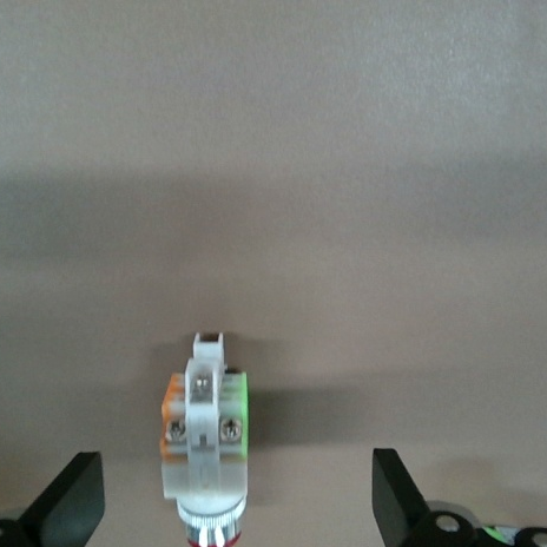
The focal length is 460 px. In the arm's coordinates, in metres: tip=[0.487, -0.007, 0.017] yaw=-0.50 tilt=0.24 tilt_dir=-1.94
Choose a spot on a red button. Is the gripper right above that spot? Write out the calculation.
Red button: pixel (204, 455)
Going straight down, the gripper lands at: (240, 460)
Offset right in the picture: about -0.013 m
Offset up in the picture: about 0.007 m
Picture right, in the arm's axes = (cos(yaw), sin(yaw)) = (cos(-0.50), sin(-0.50)) = (0.878, -0.479)
Picture up, in the arm's axes = (-sin(yaw), cos(yaw)) = (0.479, 0.878)
Move = offset right * picture right + offset up * picture up = -0.013 * (0.878, -0.479) + 0.007 * (0.479, 0.878) = (-0.008, 0.012) m
New position = tip + move = (0.487, -0.007) + (-0.008, 0.012) = (0.479, 0.005) m
Distance to move = sqrt((-0.008)^2 + 0.012^2) = 0.014 m
Lined up (within 0.02 m)? 0.014 < 0.02, so yes
